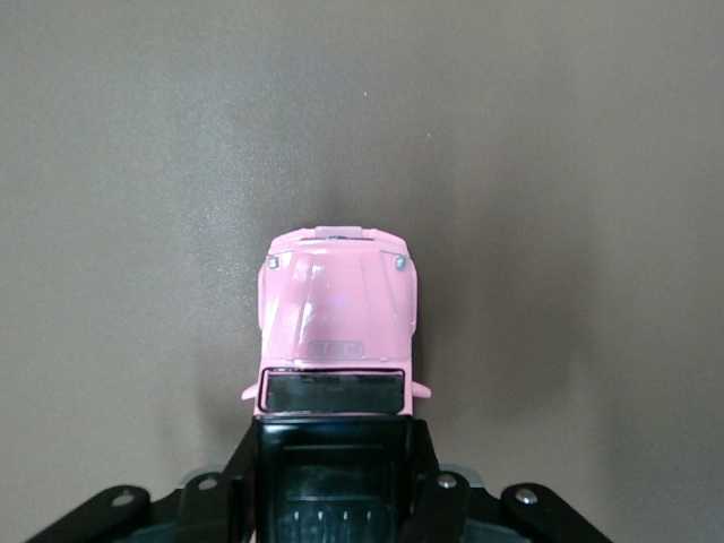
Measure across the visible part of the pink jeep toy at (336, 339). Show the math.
Real size ~ 5.6 cm
Opposite edges: (336, 226), (336, 413)
Size in the image = 413 - 226 = 187 px
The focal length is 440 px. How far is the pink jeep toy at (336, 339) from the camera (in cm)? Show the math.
Depth = focal length * real size / size in the image = 440 * 5.6 / 187 = 13.2 cm
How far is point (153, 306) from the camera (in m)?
0.161
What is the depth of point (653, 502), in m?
0.177
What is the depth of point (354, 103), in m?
0.159
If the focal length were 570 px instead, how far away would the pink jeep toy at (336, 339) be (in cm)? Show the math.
Depth = focal length * real size / size in the image = 570 * 5.6 / 187 = 17.1 cm
